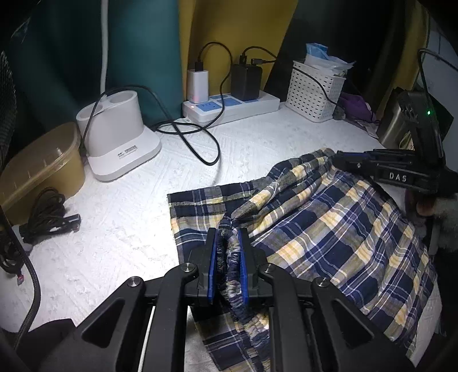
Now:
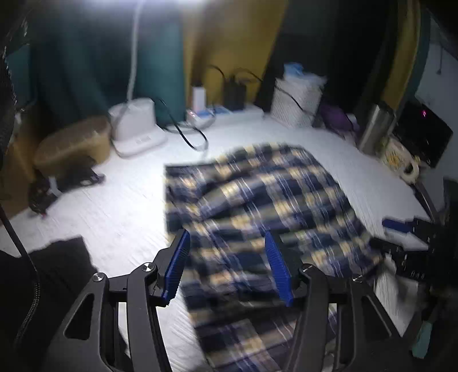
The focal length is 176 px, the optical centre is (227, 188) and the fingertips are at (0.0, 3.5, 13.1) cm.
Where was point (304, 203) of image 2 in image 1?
[375, 234]
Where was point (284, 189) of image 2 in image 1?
[357, 227]
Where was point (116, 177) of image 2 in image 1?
[95, 215]
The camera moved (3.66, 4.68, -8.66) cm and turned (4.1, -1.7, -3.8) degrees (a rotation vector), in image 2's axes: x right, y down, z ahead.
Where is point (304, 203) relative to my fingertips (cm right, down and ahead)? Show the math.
Match in image 1: (375, 234)
Lens distortion: too large to triangulate
Depth ≈ 19.3 cm
Right of the camera ≈ 9.1 cm
Down from the camera ≈ 1.8 cm
From the fingertips = (right, down, depth) − fingertips = (9.1, 1.8, 19.3) − (0.0, 3.5, 13.1) = (9.1, -1.7, 6.2) cm
Would closing now pinch that exact spot? no
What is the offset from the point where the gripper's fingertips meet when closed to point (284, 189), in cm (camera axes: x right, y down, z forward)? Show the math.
Match in image 1: (357, 227)
Lens distortion: too large to triangulate
Depth ≈ 19.3 cm
Right of the camera = (x − centre x) × depth ÷ focal length = (284 − 227) × 19.3 ÷ 176 = 6.3 cm
Down from the camera = (y − centre y) × depth ÷ focal length = (189 − 188) × 19.3 ÷ 176 = 0.1 cm
From the fingertips = (right, down, depth) − fingertips = (6.3, 0.1, 19.3) − (0.0, 3.5, 13.1) = (6.3, -3.4, 6.2) cm
Would closing now pinch that exact spot? no
